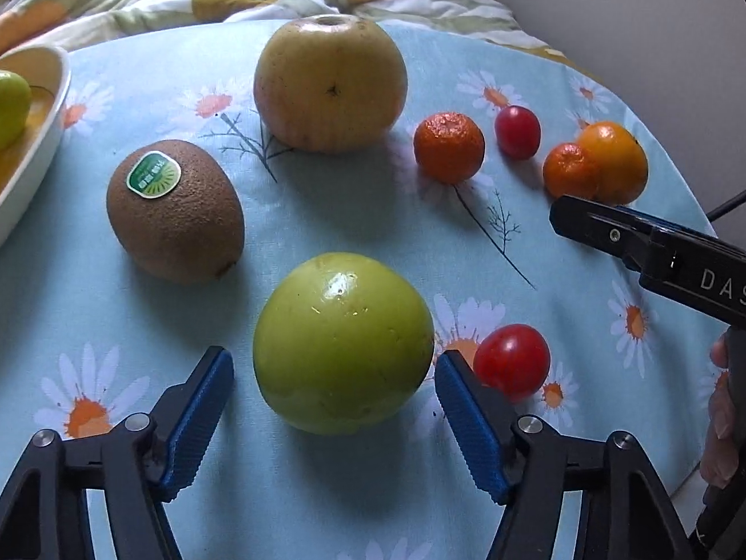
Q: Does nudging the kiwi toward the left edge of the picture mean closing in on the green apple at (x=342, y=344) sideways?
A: no
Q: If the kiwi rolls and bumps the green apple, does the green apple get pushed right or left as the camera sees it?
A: right
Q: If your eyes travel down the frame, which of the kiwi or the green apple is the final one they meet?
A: the green apple
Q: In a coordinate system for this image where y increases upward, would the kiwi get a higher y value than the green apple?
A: yes
